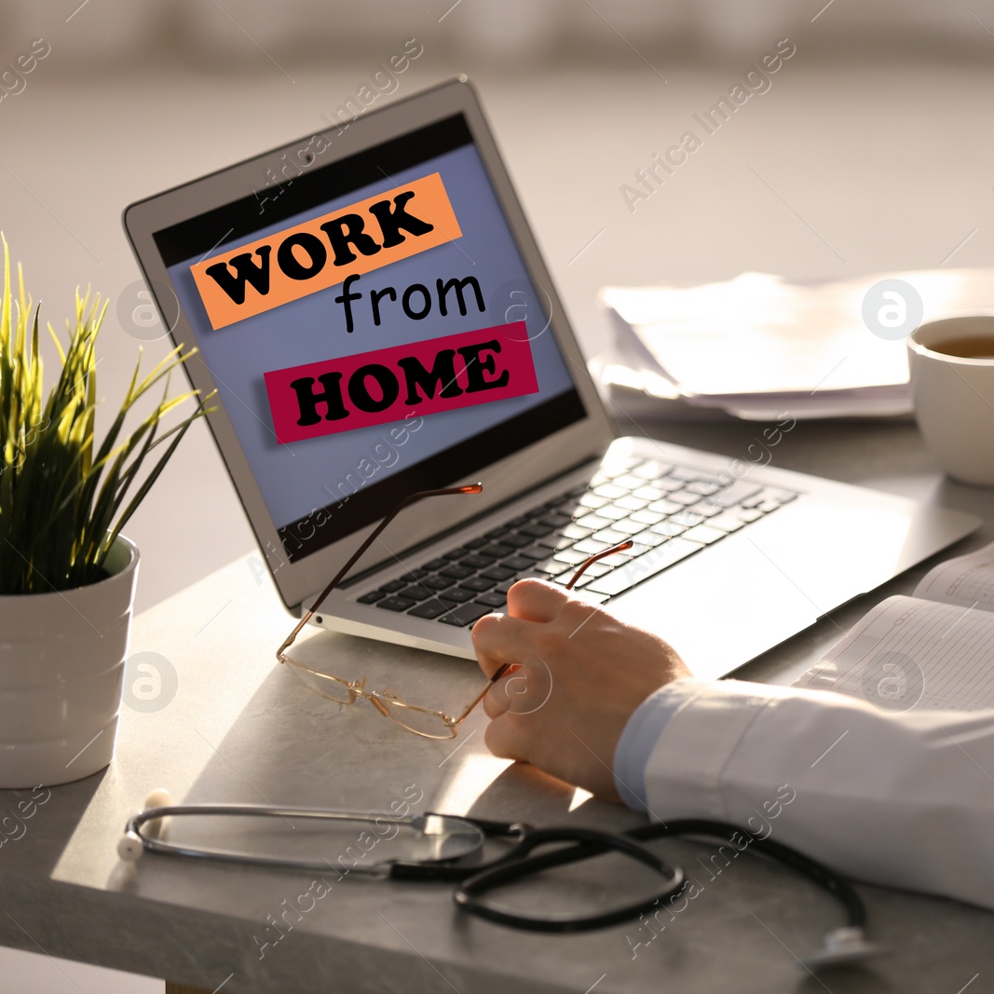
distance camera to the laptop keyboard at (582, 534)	41.9 inches
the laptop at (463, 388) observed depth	43.2 inches
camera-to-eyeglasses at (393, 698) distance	36.7 inches
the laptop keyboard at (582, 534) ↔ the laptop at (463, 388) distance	4.0 inches
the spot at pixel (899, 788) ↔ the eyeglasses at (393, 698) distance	9.5 inches
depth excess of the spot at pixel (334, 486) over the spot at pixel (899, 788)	8.4 inches
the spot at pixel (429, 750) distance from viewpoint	35.2 inches
